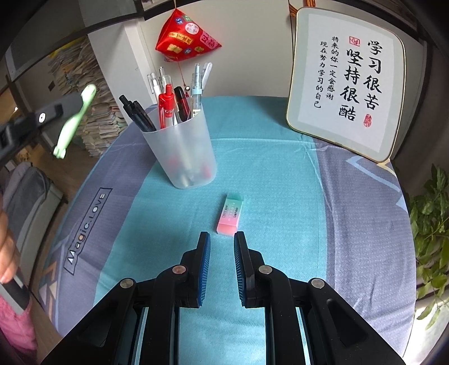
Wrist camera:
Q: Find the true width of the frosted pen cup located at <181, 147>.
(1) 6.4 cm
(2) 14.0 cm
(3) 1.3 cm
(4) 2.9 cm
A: (1)
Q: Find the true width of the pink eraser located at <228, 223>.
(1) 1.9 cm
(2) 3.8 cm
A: (1)
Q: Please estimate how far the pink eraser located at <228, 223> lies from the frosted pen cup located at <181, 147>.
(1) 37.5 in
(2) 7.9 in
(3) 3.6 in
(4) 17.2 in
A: (3)
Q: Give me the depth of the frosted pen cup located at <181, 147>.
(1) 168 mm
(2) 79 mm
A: (1)
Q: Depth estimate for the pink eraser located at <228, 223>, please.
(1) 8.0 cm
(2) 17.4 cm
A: (2)
